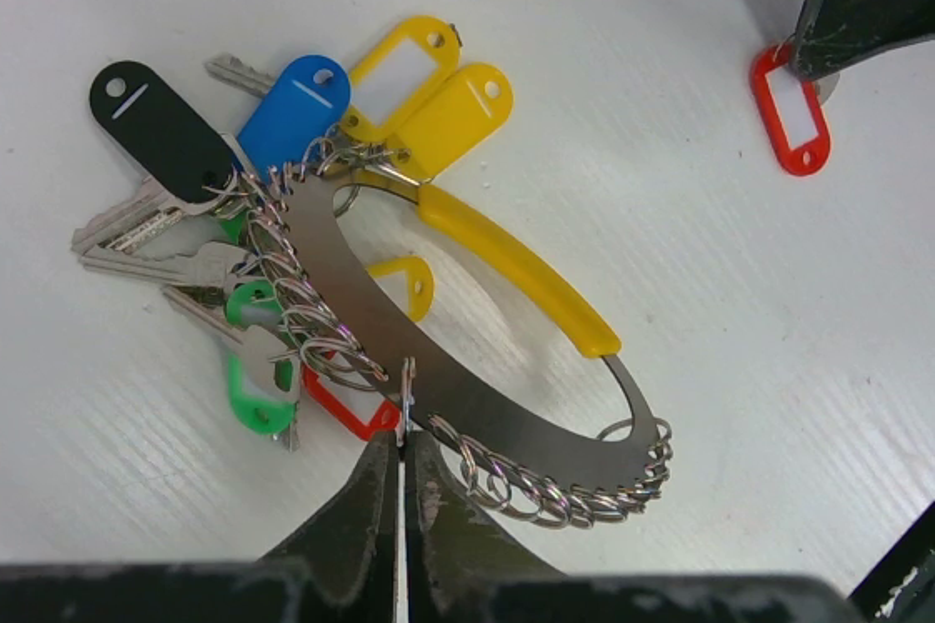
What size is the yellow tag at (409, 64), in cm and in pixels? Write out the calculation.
True size ≈ 4.9 cm
Edge pixels: (343, 127), (451, 25)
Size in the image = √((451 - 343)² + (127 - 25)²) = 149 px
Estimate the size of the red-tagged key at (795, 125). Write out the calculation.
True size ≈ 4.9 cm
Edge pixels: (770, 47), (811, 172)
Size in the image = √((811 - 770)² + (172 - 47)²) = 132 px
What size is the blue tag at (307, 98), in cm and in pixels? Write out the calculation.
True size ≈ 3.9 cm
Edge pixels: (250, 158), (339, 66)
Size in the image = √((339 - 250)² + (158 - 66)²) = 128 px
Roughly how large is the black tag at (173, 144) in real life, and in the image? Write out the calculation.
True size ≈ 4.6 cm
Edge pixels: (101, 72), (216, 187)
Size in the image = √((216 - 101)² + (187 - 72)²) = 163 px
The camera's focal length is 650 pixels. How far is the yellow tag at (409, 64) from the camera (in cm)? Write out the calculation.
Distance = focal length × true size / size in the image = 650 × 4.9 / 149 = 21.4 cm
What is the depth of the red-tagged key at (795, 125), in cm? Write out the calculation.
Distance = focal length × true size / size in the image = 650 × 4.9 / 132 = 24.1 cm
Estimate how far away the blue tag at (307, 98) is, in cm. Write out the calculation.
Distance = focal length × true size / size in the image = 650 × 3.9 / 128 = 19.8 cm
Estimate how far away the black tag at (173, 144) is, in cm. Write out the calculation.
Distance = focal length × true size / size in the image = 650 × 4.6 / 163 = 18.3 cm
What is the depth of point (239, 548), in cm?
20.5
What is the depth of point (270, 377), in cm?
18.8
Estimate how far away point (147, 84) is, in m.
0.18
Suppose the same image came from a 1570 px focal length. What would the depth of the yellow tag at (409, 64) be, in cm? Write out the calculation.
Distance = focal length × true size / size in the image = 1570 × 4.9 / 149 = 51.6 cm
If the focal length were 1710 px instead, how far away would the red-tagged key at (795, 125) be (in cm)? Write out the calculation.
Distance = focal length × true size / size in the image = 1710 × 4.9 / 132 = 63.5 cm
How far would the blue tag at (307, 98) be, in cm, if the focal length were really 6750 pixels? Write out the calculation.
Distance = focal length × true size / size in the image = 6750 × 3.9 / 128 = 205.7 cm
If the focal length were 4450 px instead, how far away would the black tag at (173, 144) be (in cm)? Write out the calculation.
Distance = focal length × true size / size in the image = 4450 × 4.6 / 163 = 125.6 cm
